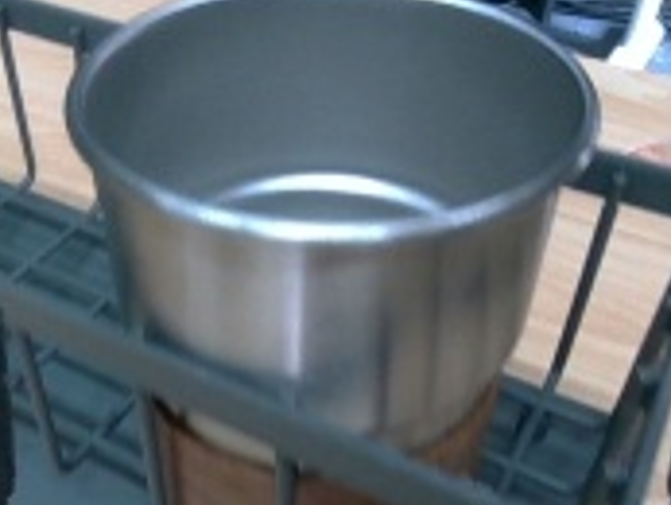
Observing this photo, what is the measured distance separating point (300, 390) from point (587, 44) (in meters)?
1.864

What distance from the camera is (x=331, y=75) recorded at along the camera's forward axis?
0.177 metres

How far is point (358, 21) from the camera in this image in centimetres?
17.3

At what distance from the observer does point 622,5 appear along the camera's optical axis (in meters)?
1.951

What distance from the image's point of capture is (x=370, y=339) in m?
0.121

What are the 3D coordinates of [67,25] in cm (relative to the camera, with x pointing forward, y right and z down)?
(22.1, -7.1, -5.9)

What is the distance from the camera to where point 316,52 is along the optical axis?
176 mm

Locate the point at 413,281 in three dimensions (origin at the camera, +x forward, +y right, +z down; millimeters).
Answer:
(116, 10, 4)

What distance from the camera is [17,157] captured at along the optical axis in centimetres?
34.9

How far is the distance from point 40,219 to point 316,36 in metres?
0.118

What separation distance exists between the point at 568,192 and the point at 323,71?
194mm

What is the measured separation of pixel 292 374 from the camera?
4.94 inches

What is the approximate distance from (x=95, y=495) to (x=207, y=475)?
0.062 meters

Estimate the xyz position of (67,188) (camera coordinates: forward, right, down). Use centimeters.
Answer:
(33.4, -10.8, -2.6)

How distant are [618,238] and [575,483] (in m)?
0.150

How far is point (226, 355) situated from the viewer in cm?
12.7

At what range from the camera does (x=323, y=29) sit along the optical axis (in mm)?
174

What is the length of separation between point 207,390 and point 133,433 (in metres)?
0.091
